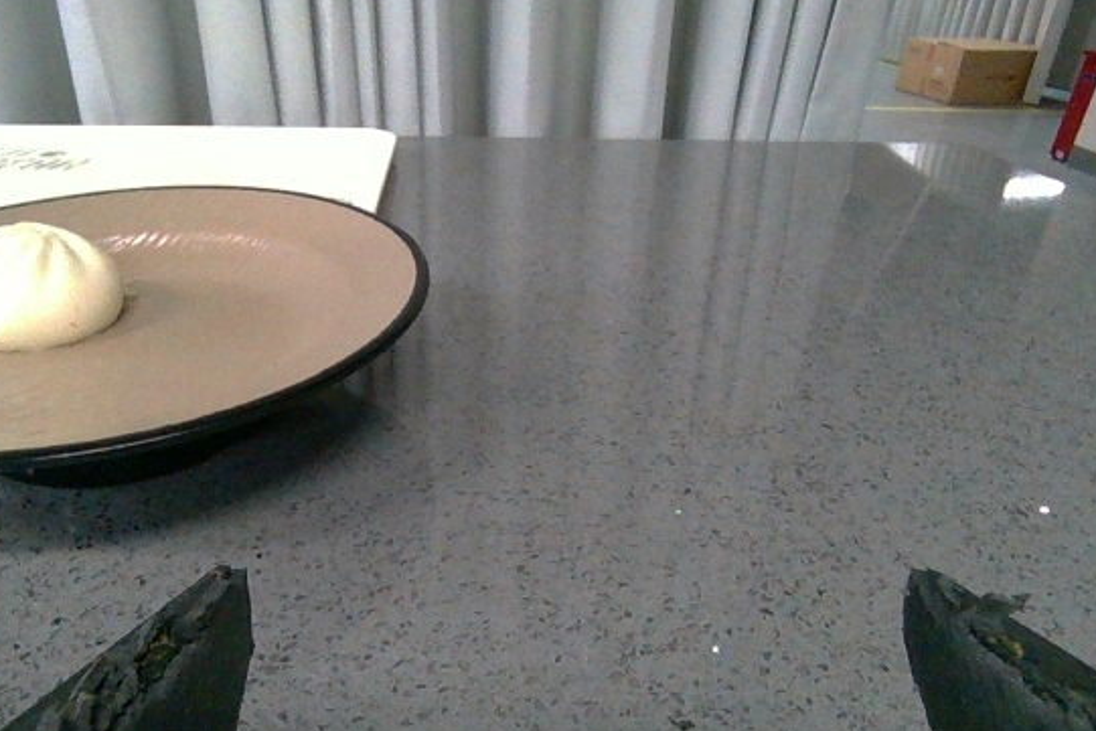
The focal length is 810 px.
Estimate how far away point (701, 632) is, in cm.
20.8
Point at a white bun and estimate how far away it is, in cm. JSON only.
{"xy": [33, 288], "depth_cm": 27.7}
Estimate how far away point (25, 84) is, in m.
0.690
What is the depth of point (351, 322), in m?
0.270
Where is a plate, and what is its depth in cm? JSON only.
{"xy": [268, 294], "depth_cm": 32.8}
